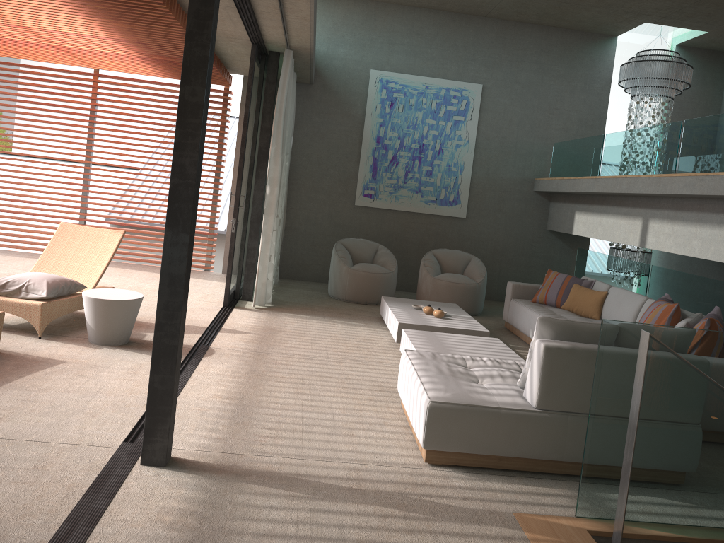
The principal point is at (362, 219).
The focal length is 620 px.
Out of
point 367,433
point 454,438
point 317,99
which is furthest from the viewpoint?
point 317,99

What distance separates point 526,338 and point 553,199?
3356 millimetres

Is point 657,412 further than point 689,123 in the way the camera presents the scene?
No

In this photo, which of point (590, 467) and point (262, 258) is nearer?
point (590, 467)

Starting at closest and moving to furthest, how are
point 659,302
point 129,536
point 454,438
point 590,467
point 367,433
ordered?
point 129,536
point 590,467
point 454,438
point 367,433
point 659,302

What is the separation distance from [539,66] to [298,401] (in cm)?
720

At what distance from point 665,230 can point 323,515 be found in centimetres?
515

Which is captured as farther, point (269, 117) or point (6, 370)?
point (269, 117)

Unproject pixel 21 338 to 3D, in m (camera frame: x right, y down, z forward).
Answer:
(-2.69, 0.94, 4.94)

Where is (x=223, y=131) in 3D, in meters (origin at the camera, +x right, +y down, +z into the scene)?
(-2.06, -1.31, 9.33)

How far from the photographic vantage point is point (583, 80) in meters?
9.67

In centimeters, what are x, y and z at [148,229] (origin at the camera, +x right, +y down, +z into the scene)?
(-422, 20, 1233)

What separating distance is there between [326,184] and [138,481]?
6792 millimetres

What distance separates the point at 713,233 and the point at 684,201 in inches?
23.2

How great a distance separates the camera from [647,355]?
9.11ft

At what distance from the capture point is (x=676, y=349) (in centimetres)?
303

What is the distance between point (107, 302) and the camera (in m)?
4.91

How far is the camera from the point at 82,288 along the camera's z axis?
18.1ft

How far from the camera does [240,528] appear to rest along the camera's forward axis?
8.52ft

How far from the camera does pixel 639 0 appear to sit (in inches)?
315

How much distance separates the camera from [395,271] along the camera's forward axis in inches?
329

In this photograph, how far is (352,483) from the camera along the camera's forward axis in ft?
10.2

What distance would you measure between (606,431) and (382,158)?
22.2 ft
